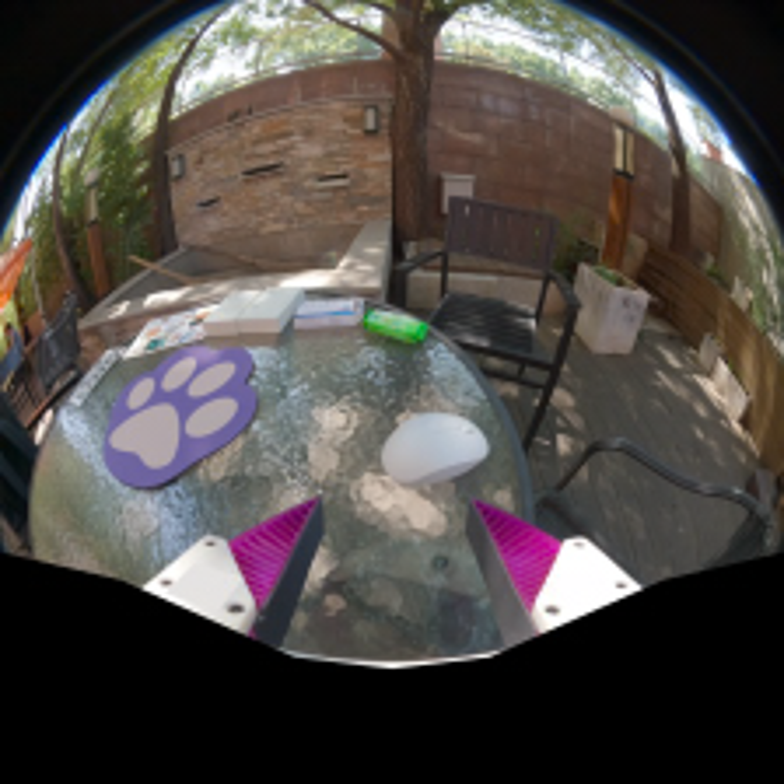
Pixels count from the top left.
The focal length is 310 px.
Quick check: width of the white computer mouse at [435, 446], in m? 0.057 metres
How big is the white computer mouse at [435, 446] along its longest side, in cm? 9.1 centimetres
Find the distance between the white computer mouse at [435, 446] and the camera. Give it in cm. 24.1 centimetres
